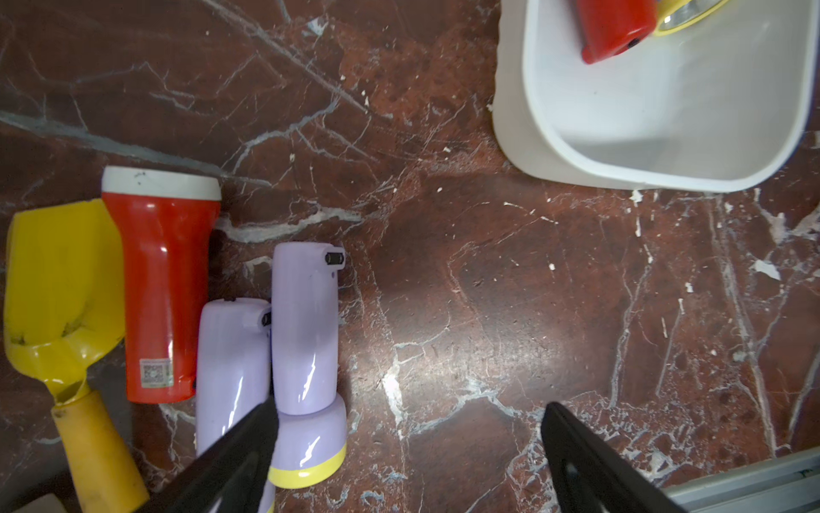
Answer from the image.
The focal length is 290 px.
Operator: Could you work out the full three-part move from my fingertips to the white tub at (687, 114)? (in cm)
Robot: 20.0 centimetres to the right, 7.9 centimetres up, 16.3 centimetres forward.
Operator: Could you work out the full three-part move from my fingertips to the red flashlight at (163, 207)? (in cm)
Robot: 11.7 centimetres to the left, 4.5 centimetres up, 7.0 centimetres forward.
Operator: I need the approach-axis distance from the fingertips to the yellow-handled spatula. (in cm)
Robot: 5.4 centimetres.
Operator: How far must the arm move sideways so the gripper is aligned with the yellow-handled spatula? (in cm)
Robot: 16.7 centimetres to the left.
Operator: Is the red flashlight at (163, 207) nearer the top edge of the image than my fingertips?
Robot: Yes.
